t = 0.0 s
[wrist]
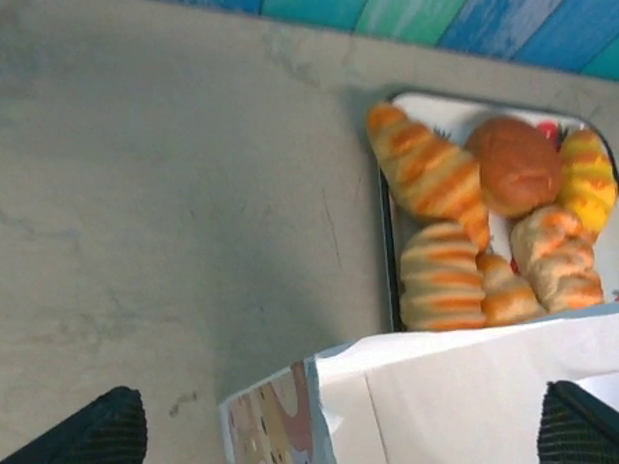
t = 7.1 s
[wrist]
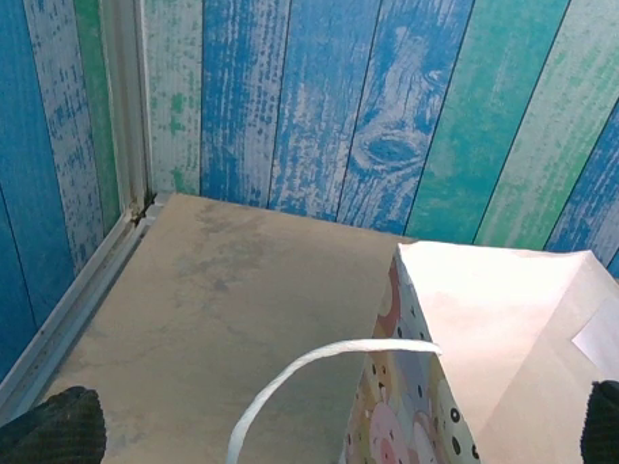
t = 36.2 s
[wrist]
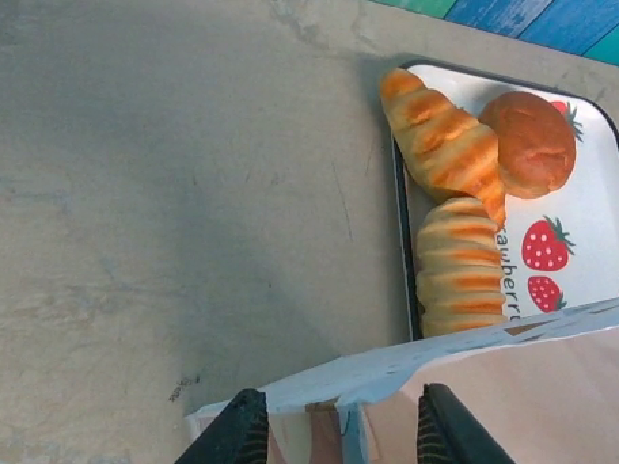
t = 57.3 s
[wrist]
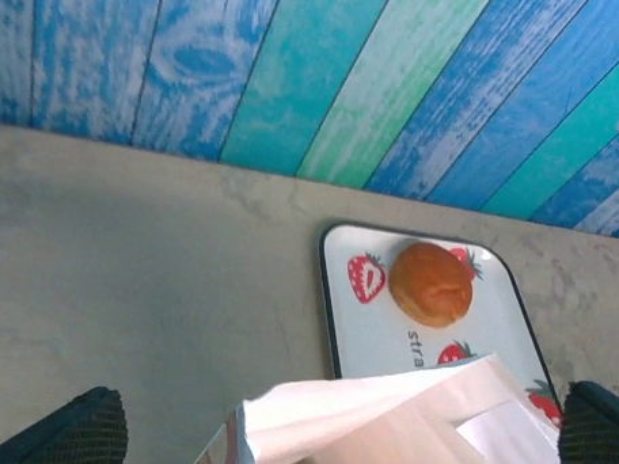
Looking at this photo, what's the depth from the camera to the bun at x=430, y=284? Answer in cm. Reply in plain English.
Around 54.6 centimeters.
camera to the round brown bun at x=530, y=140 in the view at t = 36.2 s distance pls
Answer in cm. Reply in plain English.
It's about 42.6 centimeters away.
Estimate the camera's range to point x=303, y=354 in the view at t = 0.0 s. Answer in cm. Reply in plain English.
Estimated at 39.3 centimeters.
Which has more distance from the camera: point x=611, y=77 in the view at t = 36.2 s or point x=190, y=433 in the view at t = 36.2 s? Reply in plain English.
Point x=611, y=77 in the view at t = 36.2 s is further away.
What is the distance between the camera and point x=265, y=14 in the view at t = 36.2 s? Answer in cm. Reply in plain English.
Roughly 43.6 centimeters.
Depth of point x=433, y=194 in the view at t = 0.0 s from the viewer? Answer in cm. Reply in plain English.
Estimated at 41.2 centimeters.
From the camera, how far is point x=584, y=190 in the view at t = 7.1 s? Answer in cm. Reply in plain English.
Roughly 64.6 centimeters.
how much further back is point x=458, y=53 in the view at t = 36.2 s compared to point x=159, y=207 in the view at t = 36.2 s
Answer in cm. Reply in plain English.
I'd say 14.7 centimeters.
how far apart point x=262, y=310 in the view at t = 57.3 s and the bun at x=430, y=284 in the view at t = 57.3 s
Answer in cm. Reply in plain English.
Roughly 17.6 centimeters in a straight line.
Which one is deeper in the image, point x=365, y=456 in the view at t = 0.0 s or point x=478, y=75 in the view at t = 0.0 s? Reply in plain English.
Point x=478, y=75 in the view at t = 0.0 s is further away.
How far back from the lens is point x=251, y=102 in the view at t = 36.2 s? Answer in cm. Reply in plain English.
The depth is 40.4 centimeters.
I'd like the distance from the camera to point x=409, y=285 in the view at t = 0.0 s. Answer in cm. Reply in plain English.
Close to 39.5 centimeters.
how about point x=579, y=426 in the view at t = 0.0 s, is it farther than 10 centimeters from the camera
Nope.
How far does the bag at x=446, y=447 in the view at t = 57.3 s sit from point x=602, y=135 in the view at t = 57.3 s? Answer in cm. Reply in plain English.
My estimate is 55.0 centimeters.
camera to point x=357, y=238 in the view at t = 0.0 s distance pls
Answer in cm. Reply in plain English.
Estimated at 43.7 centimeters.
